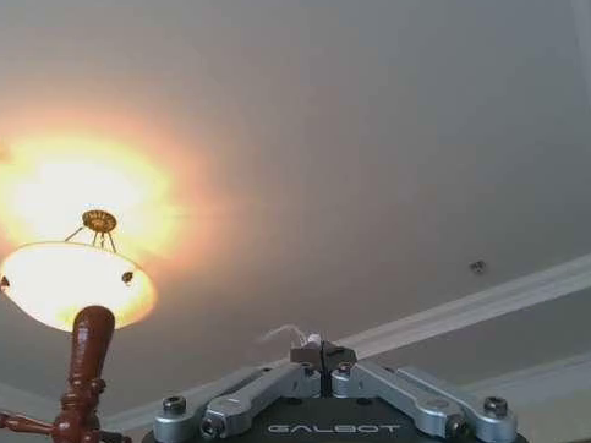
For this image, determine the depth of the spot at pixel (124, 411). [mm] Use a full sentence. The z-distance from the camera to the spot at pixel (124, 411) is 3835 mm.
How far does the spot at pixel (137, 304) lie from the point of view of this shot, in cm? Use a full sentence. The distance from the camera to the spot at pixel (137, 304) is 186.2 cm.
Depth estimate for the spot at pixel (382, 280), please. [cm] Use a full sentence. The distance from the camera to the spot at pixel (382, 280) is 256.8 cm.
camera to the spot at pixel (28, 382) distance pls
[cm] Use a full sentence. The spot at pixel (28, 382) has a depth from the camera of 329.7 cm.
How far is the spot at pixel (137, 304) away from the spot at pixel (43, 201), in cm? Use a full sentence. Measured point to point, the spot at pixel (137, 304) and the spot at pixel (43, 201) are 60.2 cm apart.
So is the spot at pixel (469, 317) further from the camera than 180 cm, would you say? yep
